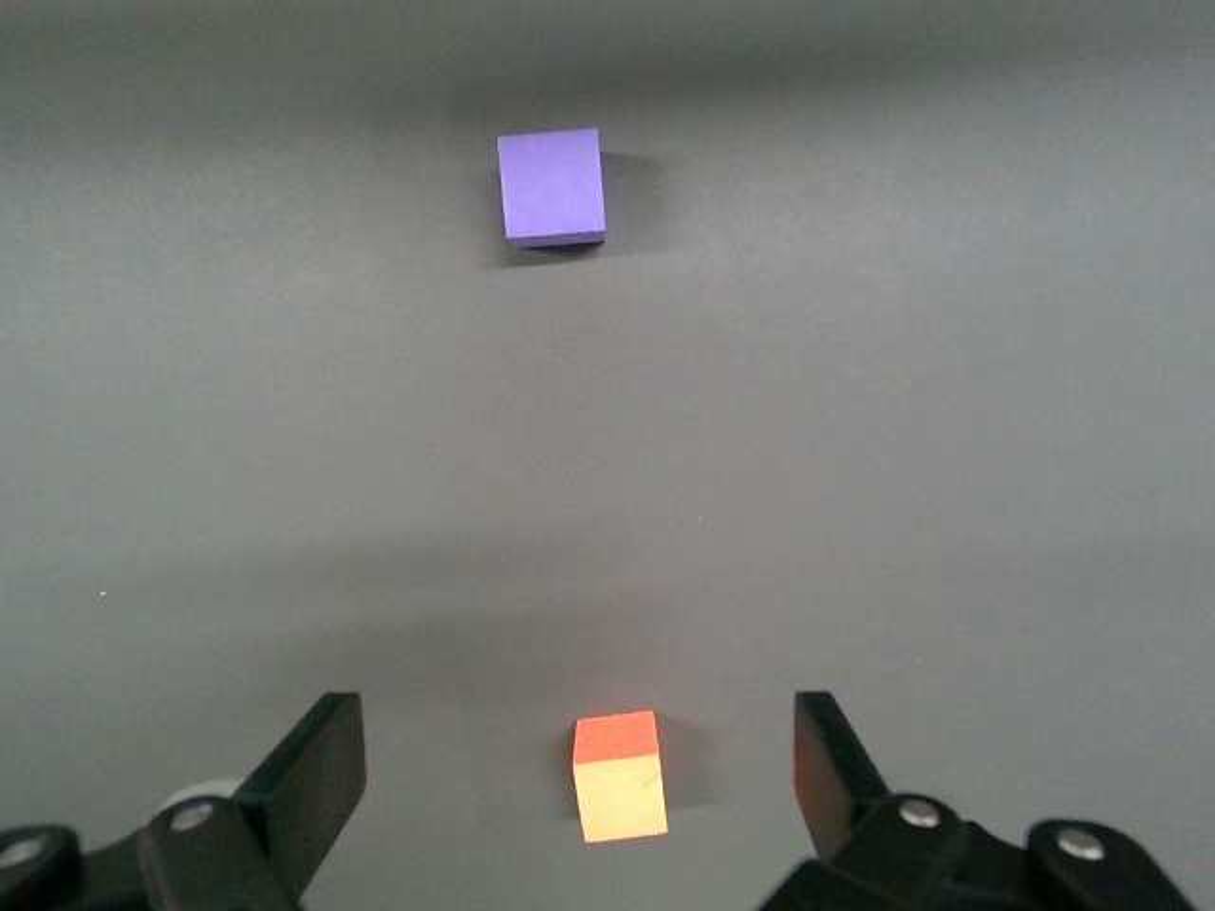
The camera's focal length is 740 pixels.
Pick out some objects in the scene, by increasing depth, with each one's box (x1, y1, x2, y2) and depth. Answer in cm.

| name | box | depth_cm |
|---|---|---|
| purple cube | [497, 129, 606, 247] | 44.6 |
| orange cube | [573, 712, 668, 843] | 51.7 |

